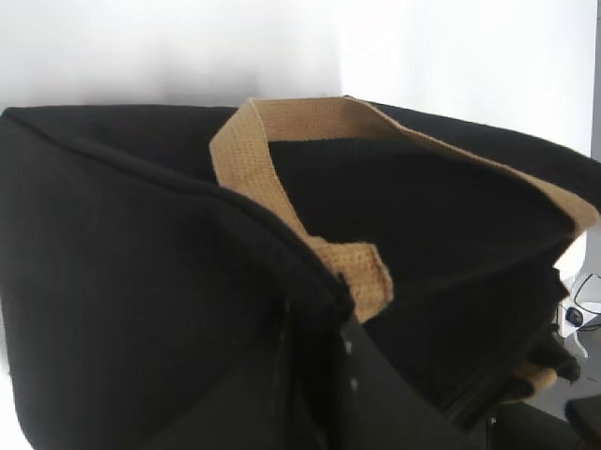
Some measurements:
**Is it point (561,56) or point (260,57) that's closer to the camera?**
point (260,57)

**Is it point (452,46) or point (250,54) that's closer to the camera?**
point (250,54)

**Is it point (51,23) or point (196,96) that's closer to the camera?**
point (51,23)

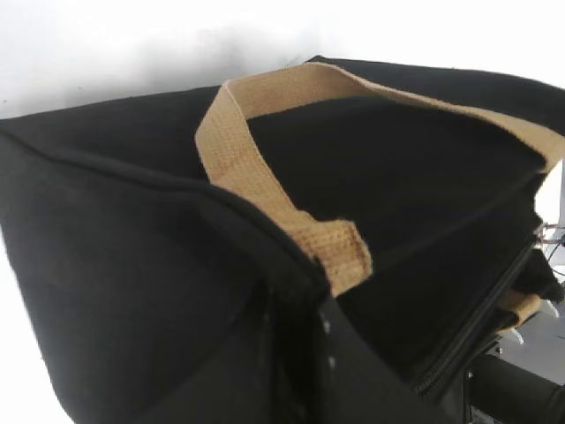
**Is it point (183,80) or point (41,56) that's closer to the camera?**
point (41,56)

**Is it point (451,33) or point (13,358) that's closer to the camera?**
point (13,358)

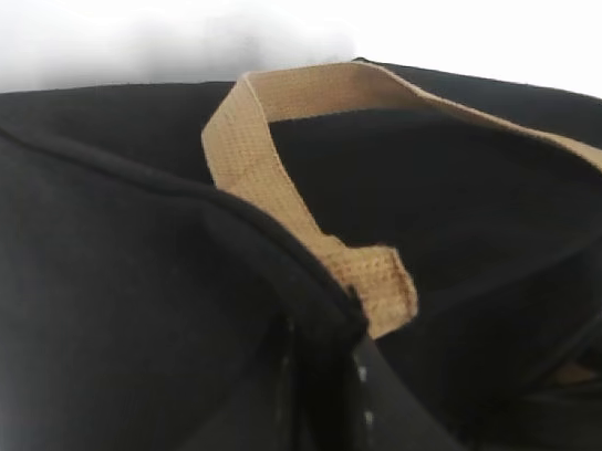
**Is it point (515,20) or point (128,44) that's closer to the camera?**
point (128,44)

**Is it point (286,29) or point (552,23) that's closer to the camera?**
point (286,29)

